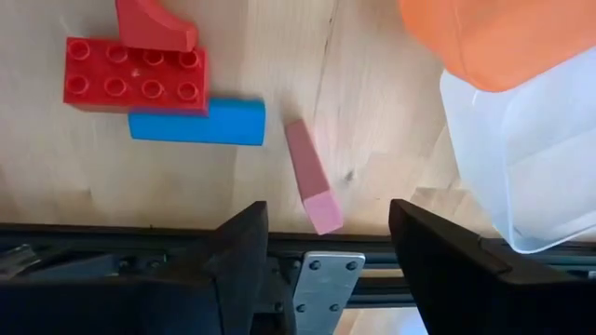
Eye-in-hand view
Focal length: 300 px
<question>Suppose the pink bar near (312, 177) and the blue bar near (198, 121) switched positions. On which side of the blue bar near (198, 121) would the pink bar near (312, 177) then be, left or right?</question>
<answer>left</answer>
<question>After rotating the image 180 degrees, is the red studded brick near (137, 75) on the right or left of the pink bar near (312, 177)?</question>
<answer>right</answer>
